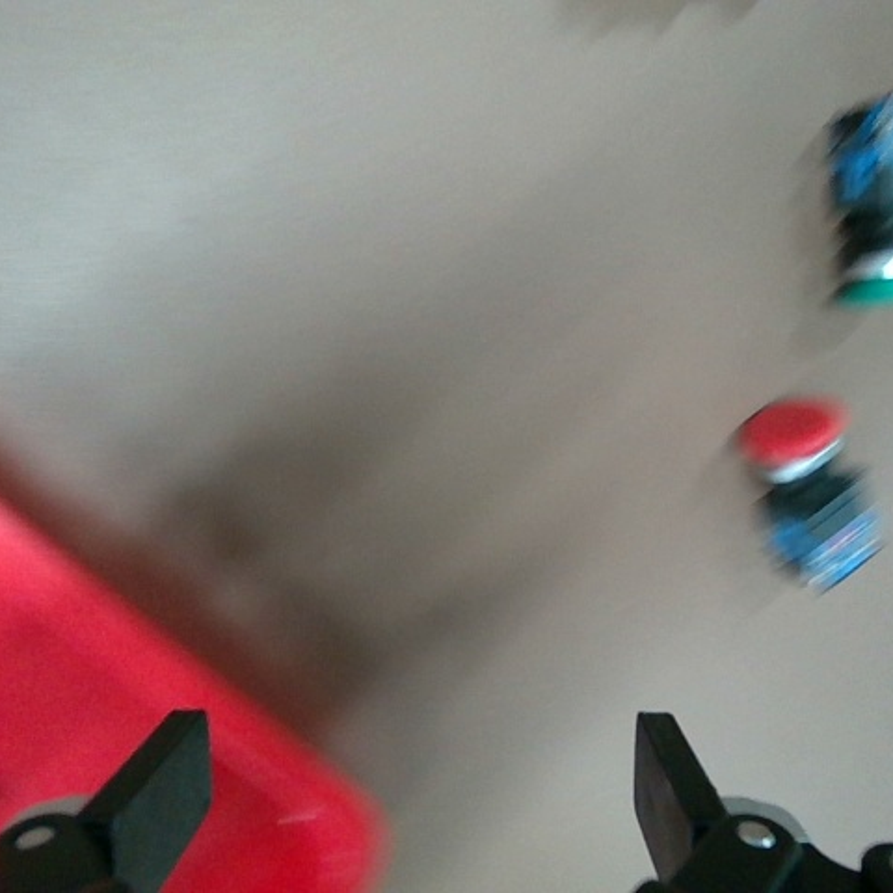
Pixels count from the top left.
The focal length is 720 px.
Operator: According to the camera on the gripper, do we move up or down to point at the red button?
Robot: up
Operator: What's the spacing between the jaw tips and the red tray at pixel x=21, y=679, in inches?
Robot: 5.7
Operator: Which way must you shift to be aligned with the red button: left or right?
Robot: right
